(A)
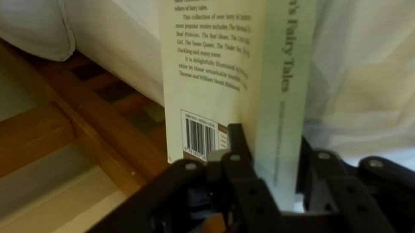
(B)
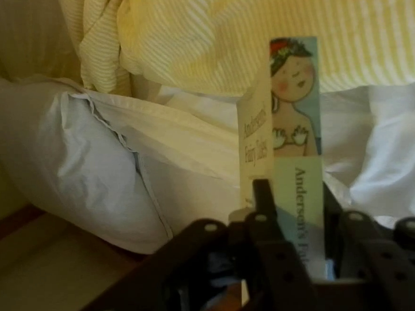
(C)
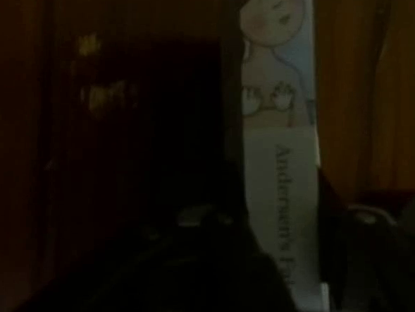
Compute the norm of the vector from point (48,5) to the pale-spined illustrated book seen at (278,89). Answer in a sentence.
The pale-spined illustrated book seen at (278,89) lies at a distance from point (48,5) of about 8.5 centimeters.
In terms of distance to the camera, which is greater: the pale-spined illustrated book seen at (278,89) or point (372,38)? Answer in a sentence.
Of the pair the pale-spined illustrated book seen at (278,89) and point (372,38), the one farther out is point (372,38).
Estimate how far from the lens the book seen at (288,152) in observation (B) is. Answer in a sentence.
From where the picture was taken, the book seen at (288,152) in observation (B) is about 13.9 centimeters away.
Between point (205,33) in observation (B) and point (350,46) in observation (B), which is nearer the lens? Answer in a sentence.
Measured from the camera, the closer of point (350,46) in observation (B) and point (205,33) in observation (B) is point (350,46) in observation (B).
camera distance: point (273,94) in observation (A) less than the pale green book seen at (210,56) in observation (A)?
yes
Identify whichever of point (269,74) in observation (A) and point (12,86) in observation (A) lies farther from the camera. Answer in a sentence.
For point (269,74) in observation (A) versus point (12,86) in observation (A), the deeper object is point (12,86) in observation (A).
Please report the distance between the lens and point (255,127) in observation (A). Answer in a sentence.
Relative to the camera, point (255,127) in observation (A) sits at a depth of 13.0 centimeters.
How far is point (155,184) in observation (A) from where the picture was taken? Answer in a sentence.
The range from the camera to point (155,184) in observation (A) is 10.9 centimeters.
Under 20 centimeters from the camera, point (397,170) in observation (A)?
yes
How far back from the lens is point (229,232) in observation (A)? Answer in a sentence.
Seen from the camera, point (229,232) in observation (A) lies at a depth of 9.0 centimeters.
